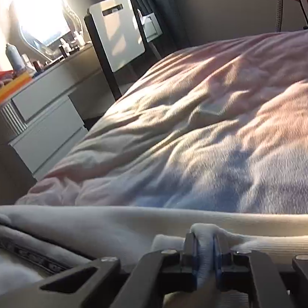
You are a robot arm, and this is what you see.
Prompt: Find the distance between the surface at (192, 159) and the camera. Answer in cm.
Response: Roughly 30.2 cm.

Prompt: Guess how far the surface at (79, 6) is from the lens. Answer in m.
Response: Roughly 1.644 m.

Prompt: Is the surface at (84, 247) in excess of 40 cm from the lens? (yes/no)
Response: No.

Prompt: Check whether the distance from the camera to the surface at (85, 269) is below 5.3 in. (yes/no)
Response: Yes.

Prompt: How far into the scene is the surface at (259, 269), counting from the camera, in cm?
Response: Roughly 7.7 cm.

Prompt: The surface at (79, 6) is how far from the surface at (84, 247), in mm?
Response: Roughly 1854 mm.

